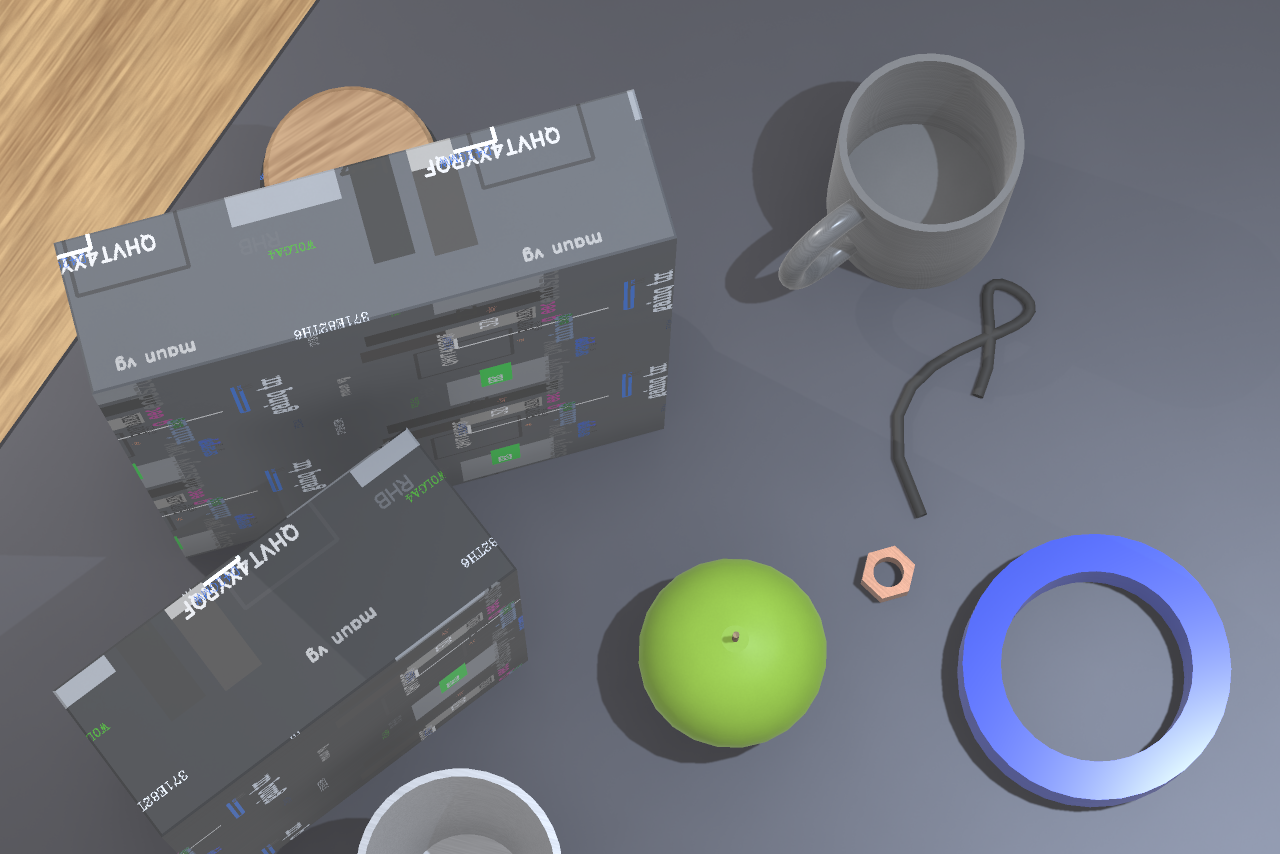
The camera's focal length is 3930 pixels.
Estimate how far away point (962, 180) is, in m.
1.616
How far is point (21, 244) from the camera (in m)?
2.479
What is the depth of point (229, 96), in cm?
250.1
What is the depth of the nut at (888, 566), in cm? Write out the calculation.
Actual span ≈ 2.3 cm
Endpoints: (880, 602), (894, 546)
Span in the image = sqrt((894 - 880)^2 + (602 - 546)^2) = 58 px
Distance from the camera = focal length * actual span / span in the image = 3930 * 2.3 / 58 = 155.8 cm
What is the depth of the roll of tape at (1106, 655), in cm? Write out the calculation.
Actual span ≈ 10.9 cm
Endpoints: (997, 766), (1189, 573)
Span in the image = sqrt((1189 - 997)^2 + (766 - 573)^2) = 272 px
Distance from the camera = focal length * actual span / span in the image = 3930 * 10.9 / 272 = 157.5 cm
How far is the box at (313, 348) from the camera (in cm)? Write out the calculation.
Actual span ≈ 19.9 cm
Endpoints: (99, 406), (675, 253)
Span in the image = sqrt((675 - 99)^2 + (406 - 253)^2) = 596 px
Distance from the camera = focal length * actual span / span in the image = 3930 * 19.9 / 596 = 131.2 cm
